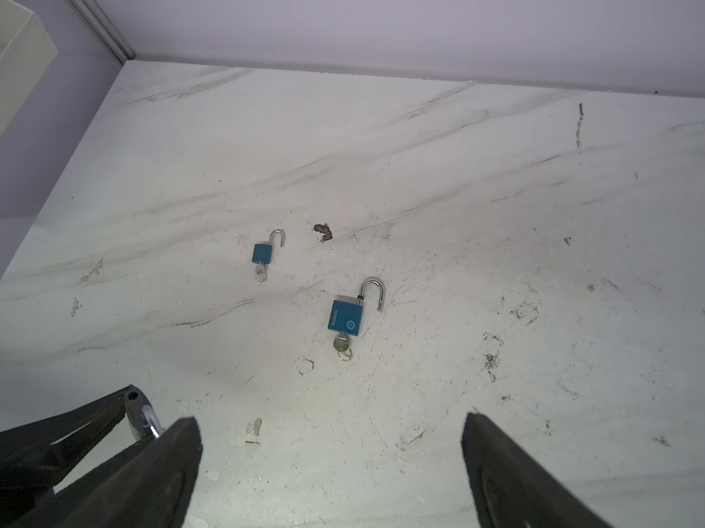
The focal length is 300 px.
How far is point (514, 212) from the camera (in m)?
0.39
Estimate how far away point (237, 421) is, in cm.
36.4
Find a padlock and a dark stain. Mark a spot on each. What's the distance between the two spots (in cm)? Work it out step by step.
Padlock: pixel (262, 255), depth ≈ 42.0 cm
Dark stain: pixel (319, 227), depth ≈ 42.8 cm
Gap across the image ≈ 8.7 cm
Depth gap = 42.8 - 42.0 = 0.8 cm
Distance = sqrt(gap across the image^2 + depth gap^2) = sqrt(8.7^2 + 0.8^2) = 8.7 cm
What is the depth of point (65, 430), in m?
0.18
